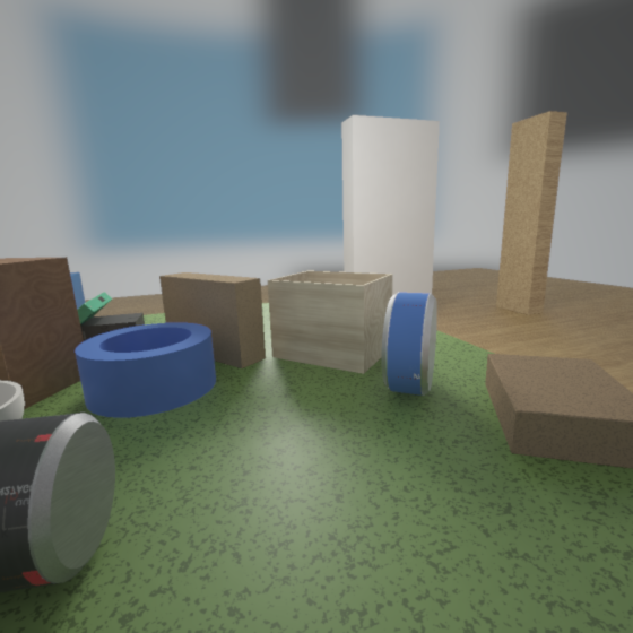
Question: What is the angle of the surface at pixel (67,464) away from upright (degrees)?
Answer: 0

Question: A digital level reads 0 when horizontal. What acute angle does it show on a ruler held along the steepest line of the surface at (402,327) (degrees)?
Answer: 57

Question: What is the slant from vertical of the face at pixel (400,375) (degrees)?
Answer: 20

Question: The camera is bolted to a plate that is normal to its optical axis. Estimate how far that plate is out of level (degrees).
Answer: 76

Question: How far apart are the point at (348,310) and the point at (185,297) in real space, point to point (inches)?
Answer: 7

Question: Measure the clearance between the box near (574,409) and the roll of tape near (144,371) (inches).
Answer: 9

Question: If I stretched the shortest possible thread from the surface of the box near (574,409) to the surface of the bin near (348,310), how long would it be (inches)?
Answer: 4

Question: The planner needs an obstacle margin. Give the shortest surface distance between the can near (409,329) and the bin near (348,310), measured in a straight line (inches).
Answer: 1

